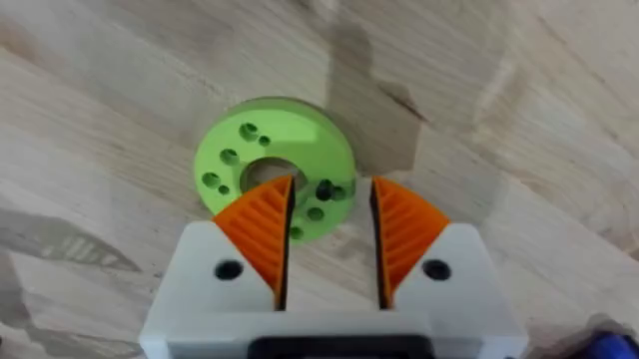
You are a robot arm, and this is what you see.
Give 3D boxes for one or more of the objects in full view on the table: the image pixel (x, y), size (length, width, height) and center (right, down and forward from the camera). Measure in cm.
- green plastic disc: [293, 131]; [8.5, 7.6, 2.1]; [-2.1, -0.7, 20.2] cm

